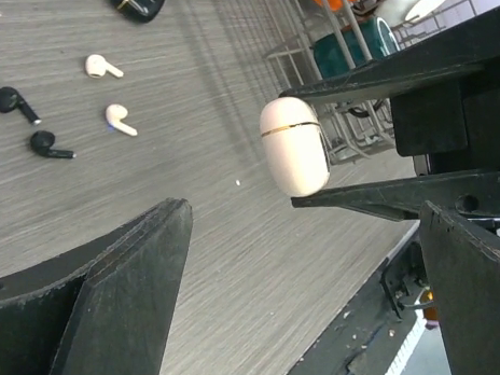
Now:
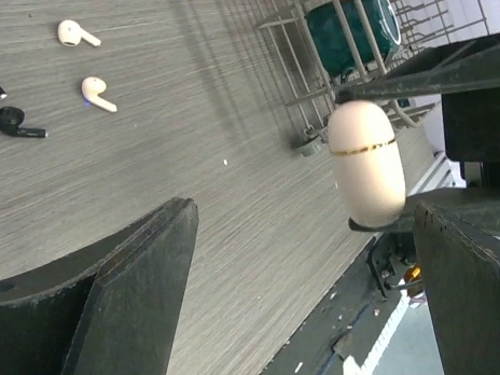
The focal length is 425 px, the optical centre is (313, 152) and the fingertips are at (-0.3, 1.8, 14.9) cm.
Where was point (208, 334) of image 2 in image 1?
[222, 347]
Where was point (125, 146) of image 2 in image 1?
[144, 166]
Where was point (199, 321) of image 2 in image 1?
[214, 334]
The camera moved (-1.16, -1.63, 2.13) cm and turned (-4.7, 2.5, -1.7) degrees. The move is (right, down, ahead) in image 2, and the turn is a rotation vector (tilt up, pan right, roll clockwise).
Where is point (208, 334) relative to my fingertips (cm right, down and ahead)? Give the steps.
Match in image 1: (222, 347)
Lens distortion: small
Corrected for the turn = (222, 347) rotated by (4.7, -2.5, 1.7) degrees = (201, 305)
Disparity in y = 305 − 334 = -29 px
Pixels from centre = 305 − 152 = 153 px
Depth = (focal length × move down − pixels from centre × move ahead) / disparity = (425 × (-1.63) − 153 × 2.13) / (-29) = (-692.75 − 325.89) / (-29) = -1018.64 / (-29) = 35.1 cm
Right of the camera ≈ -8.8 cm
Down from the camera ≈ 15.3 cm
From the fingertips = (right, down, depth) − fingertips = (-8.8, 15.3, 35.1) − (-0.3, 1.8, 14.9) = (-8.5, 13.5, 20.2) cm
Between the fingers? no
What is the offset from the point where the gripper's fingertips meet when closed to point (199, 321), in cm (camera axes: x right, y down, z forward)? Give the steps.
Match in image 1: (214, 334)
Lens distortion: small
Corrected for the turn = (214, 334) rotated by (4.7, -2.5, 1.7) degrees = (193, 293)
Disparity in y = 293 − 321 = -28 px
Pixels from centre = 293 − 152 = 141 px
Depth = (focal length × move down − pixels from centre × move ahead) / disparity = (425 × (-1.63) − 141 × 2.13) / (-28) = (-692.75 − 300.33) / (-28) = -993.08 / (-28) = 35.5 cm
Right of the camera ≈ -9.6 cm
Down from the camera ≈ 14.3 cm
From the fingertips = (right, down, depth) − fingertips = (-9.6, 14.3, 35.5) − (-0.3, 1.8, 14.9) = (-9.3, 12.5, 20.6) cm
Between the fingers? no
